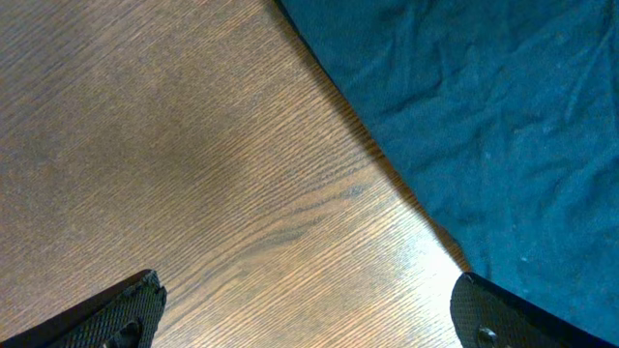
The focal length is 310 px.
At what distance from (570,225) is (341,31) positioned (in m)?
0.184

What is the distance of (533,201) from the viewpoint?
19.2 centimetres

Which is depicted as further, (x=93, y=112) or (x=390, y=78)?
(x=93, y=112)

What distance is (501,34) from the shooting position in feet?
0.597

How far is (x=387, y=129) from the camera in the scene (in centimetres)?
18.8

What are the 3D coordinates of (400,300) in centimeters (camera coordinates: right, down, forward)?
(6.4, 8.7, 21.3)

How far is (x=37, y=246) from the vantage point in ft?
0.706

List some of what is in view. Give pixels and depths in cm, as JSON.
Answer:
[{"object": "dark navy garment", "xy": [484, 116], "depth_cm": 18.7}]

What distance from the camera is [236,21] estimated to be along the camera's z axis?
0.674ft

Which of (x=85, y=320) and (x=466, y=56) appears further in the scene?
(x=466, y=56)

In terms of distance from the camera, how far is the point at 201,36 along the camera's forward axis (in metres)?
0.206

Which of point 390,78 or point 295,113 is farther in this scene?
point 295,113

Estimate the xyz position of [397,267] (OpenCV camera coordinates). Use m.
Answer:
(0.061, 0.064, 0.211)

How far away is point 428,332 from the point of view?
21.3 cm

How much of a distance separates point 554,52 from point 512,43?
2.5 cm

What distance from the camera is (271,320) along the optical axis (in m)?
0.215

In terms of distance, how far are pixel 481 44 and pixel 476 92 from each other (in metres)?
0.027

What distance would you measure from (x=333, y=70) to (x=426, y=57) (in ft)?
0.182
